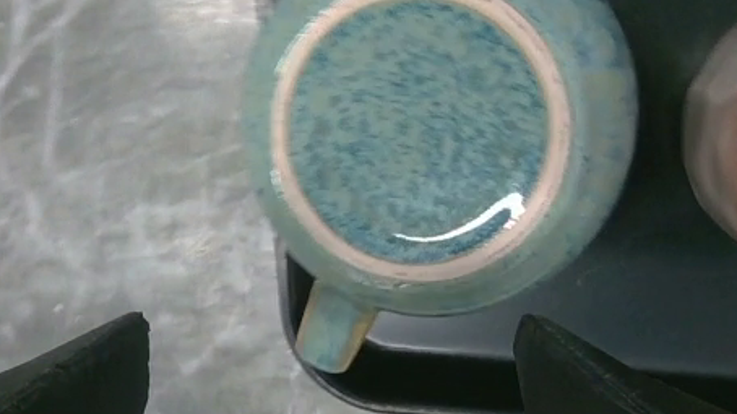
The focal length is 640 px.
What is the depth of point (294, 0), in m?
0.154
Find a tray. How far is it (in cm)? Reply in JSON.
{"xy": [664, 293], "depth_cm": 22.7}
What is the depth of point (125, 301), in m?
0.288
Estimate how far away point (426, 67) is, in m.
0.146
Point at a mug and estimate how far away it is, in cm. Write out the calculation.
Location: (442, 106)
Endpoints: (256, 193), (621, 30)
Span in pixels = √((621 - 256)² + (193 - 30)²) = 400 px
Actual span ≈ 9.6 cm
Distance from the camera = focal length · actual span / span in pixels = 640 · 9.6 / 400 = 15.4 cm
